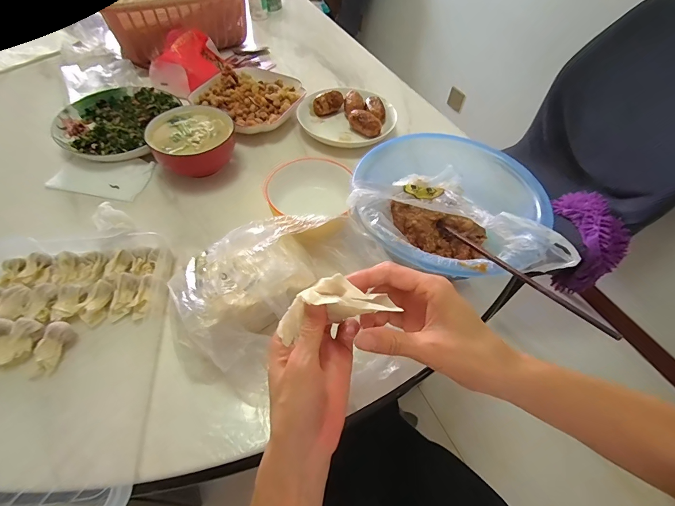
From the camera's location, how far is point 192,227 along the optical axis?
487 millimetres

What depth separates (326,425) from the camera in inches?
10.31

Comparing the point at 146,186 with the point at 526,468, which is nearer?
the point at 146,186

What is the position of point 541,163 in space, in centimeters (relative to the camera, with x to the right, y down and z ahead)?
(63.7, -28.1, 107.6)

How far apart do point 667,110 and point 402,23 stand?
1.25 m

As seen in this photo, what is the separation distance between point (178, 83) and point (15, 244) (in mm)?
390

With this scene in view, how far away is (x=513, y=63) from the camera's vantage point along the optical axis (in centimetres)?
132.3

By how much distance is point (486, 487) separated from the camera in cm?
52.6

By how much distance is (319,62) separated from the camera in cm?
79.0

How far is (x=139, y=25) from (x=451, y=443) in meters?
1.34

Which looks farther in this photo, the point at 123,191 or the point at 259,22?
the point at 259,22

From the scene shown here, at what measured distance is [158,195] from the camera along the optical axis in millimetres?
514

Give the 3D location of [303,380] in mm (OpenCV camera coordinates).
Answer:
(-24, 92, 250)

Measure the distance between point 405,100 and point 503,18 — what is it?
917 millimetres

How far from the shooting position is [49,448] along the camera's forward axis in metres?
0.32

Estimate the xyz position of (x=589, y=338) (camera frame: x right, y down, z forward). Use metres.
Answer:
(0.946, 0.321, 1.292)

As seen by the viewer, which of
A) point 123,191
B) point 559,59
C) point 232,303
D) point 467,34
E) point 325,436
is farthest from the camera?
point 467,34

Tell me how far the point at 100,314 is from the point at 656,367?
1.59 meters

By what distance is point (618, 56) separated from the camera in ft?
3.07

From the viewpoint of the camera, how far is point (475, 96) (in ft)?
4.97

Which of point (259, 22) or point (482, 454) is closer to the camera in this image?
point (259, 22)

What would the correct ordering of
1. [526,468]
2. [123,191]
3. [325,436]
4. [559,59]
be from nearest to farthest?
[325,436]
[123,191]
[526,468]
[559,59]

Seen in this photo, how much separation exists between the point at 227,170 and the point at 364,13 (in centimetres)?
174.3
